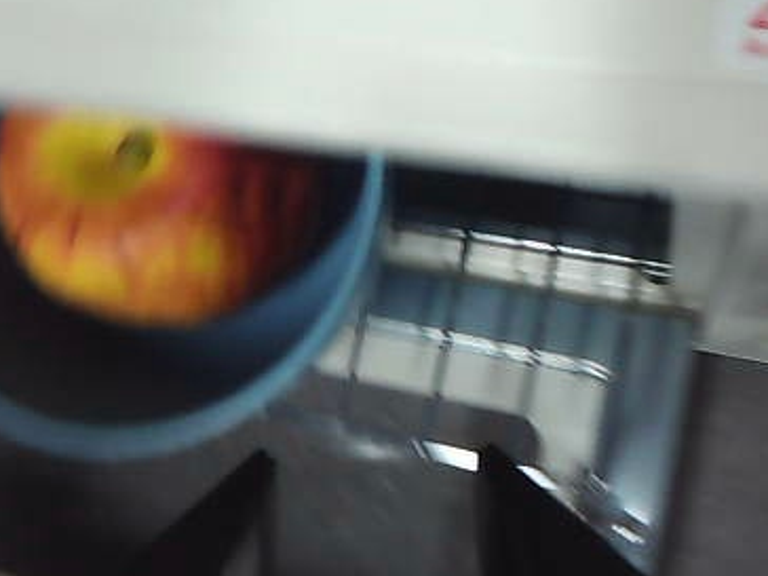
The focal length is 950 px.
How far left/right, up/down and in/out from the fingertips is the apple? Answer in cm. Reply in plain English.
Measured from the fingertips in the gripper frame, the apple lies 5.2cm to the left, 0.6cm up and 8.9cm forward.
